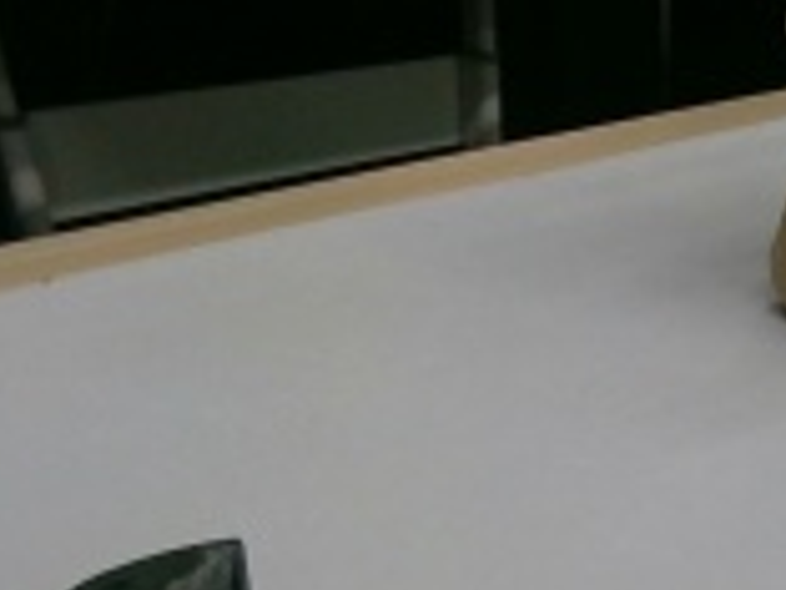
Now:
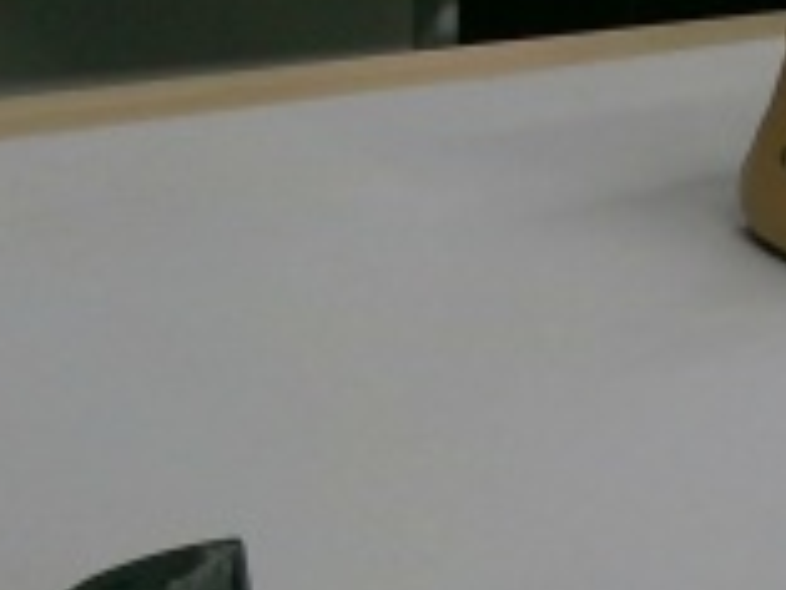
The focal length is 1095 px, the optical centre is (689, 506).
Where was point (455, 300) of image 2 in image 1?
[505, 393]
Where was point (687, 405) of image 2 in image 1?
[728, 481]
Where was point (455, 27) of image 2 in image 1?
[498, 117]
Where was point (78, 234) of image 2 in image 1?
[156, 355]
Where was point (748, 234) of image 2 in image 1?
[782, 310]
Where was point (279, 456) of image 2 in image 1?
[347, 553]
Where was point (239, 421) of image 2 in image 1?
[309, 522]
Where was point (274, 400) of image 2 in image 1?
[340, 501]
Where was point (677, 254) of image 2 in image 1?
[713, 334]
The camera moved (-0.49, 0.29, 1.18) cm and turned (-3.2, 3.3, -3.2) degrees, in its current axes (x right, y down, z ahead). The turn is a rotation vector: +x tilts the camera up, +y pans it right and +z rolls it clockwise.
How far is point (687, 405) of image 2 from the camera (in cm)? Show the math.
Same point in image 1: (728, 481)
Lens distortion: small
Corrected for the turn = (728, 481) rotated by (3.2, -3.3, 3.2) degrees = (668, 420)
Parallax in x = 668 - 687 = -19 px
Pixels from centre = 668 - 689 = -21 px
Depth = (focal length * move right - pixels from centre * move ahead) / parallax = (1095 * (-0.49) - (-21) * 1.18) / (-19) = (-536.55 - (-24.78)) / (-19) = -511.77 / (-19) = 26.9 cm
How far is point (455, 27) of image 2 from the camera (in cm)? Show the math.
Same point in image 1: (498, 117)
Lens distortion: small
Corrected for the turn = (498, 117) rotated by (3.2, -3.3, 3.2) degrees = (452, 29)
Parallax in x = 452 - 455 = -3 px, too small to triangulate
Depth ≈ 183.8 cm
